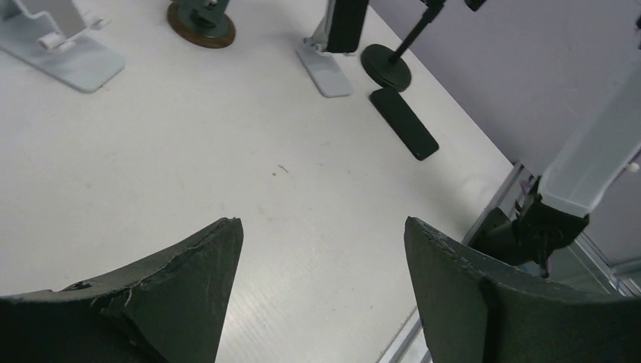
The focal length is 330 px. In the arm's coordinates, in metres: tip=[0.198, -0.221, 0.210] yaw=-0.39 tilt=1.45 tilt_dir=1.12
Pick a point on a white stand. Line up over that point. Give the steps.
White stand: pixel (54, 49)
Spot straight below the gripper: (221, 305)
Gap right in the image ≈ -0.197 m
Gap up in the image ≈ 0.201 m
Image right, in the arm's axes = (cos(yaw), sin(yaw)) = (cos(-0.39), sin(-0.39)) = (0.925, -0.380)
Image up, in the arm's axes = (-sin(yaw), cos(yaw)) = (0.380, 0.925)
Move = gap right · image right + gap up · image up = -0.197 · (0.925, -0.380) + 0.201 · (0.380, 0.925) = (-0.106, 0.261) m
New position = tip + move = (0.198, -0.221) + (-0.106, 0.261) = (0.092, 0.040) m
Length of the move = √((-0.106)² + 0.261²) = 0.282 m
Lined up before moving (within 0.02 m)? 0.282 ≥ 0.02, so no
